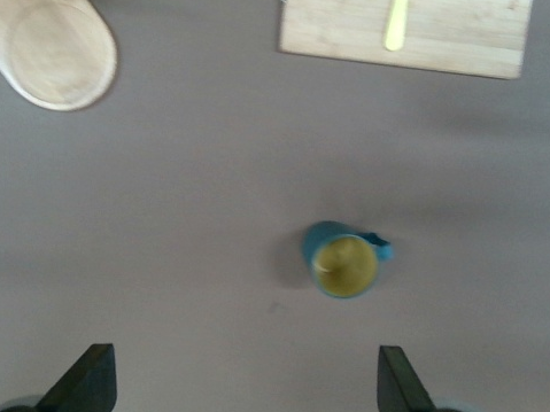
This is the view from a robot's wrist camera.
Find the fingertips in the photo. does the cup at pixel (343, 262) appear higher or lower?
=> higher
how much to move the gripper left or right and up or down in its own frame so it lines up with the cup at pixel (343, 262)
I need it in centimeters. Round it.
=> right 10, down 5
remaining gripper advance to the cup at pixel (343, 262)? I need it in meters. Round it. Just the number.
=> 0.42
